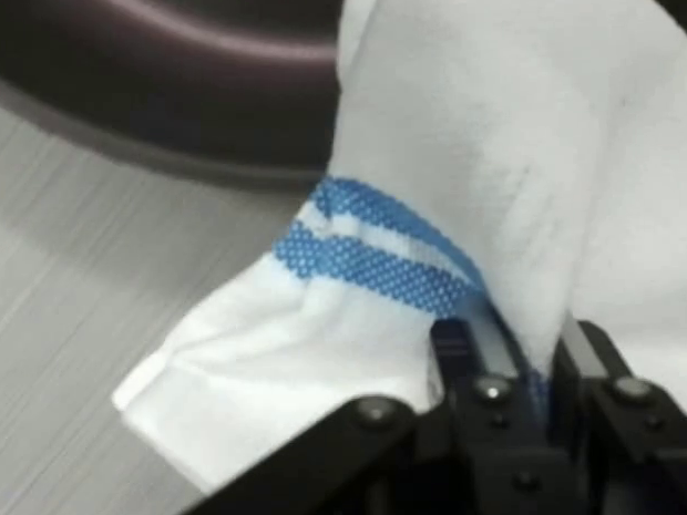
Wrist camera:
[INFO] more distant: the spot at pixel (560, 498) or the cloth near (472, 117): cloth near (472, 117)
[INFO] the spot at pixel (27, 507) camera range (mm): 302
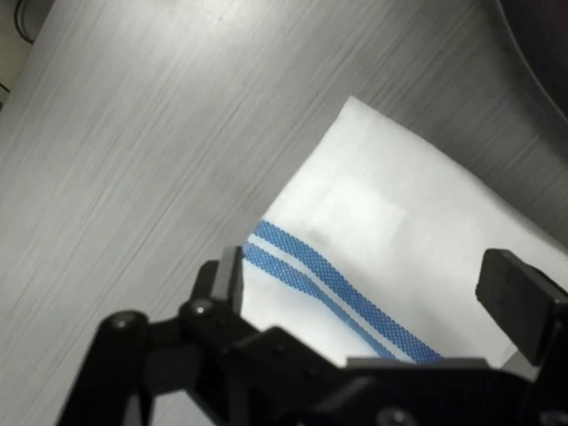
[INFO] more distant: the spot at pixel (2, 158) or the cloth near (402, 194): spot at pixel (2, 158)
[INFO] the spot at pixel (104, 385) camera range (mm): 85
